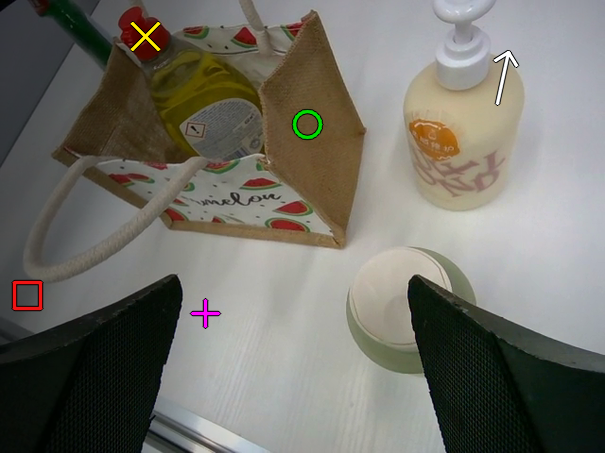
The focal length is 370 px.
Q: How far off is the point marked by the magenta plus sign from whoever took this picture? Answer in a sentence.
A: The distance between the camera and the point marked by the magenta plus sign comes out to 384mm.
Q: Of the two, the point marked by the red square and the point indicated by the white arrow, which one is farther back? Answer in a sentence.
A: Looking at the point marked by the red square and the point indicated by the white arrow, the one further back is the point marked by the red square.
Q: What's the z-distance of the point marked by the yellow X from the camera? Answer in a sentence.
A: Relative to the camera, the point marked by the yellow X sits at a depth of 260mm.
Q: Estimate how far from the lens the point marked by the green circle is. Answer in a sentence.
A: In this image, the depth of the point marked by the green circle is roughly 301mm.
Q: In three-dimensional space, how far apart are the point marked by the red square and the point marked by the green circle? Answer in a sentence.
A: Taking depth into account, the point marked by the red square and the point marked by the green circle are 456mm apart.
